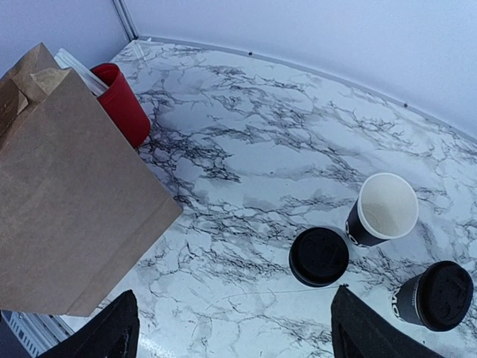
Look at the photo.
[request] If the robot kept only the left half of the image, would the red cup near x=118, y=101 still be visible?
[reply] yes
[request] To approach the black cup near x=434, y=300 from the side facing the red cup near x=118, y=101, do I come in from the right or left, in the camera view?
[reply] left
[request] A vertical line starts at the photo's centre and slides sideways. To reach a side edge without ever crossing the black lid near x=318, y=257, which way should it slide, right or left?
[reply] left
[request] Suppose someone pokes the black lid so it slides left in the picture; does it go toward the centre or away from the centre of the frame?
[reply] toward the centre
